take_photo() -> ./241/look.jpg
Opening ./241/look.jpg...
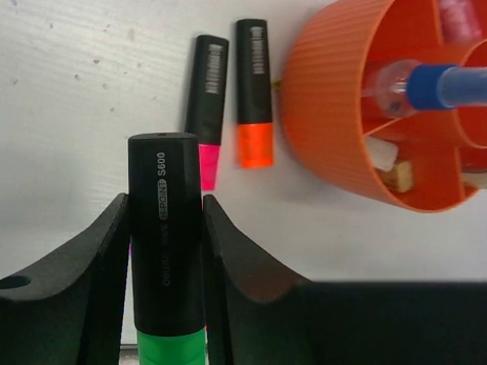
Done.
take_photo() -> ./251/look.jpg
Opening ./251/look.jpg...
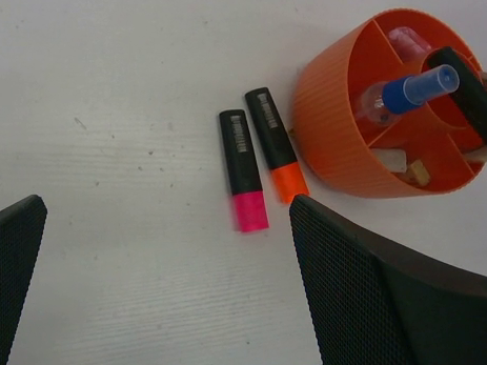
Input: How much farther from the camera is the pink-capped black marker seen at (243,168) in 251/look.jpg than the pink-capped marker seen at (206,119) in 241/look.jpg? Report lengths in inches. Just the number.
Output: 2.7
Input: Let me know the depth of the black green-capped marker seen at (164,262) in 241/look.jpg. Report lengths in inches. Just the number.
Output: 5.6
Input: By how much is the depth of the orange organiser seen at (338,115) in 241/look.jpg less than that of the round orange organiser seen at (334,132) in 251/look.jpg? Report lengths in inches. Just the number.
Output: 3.0
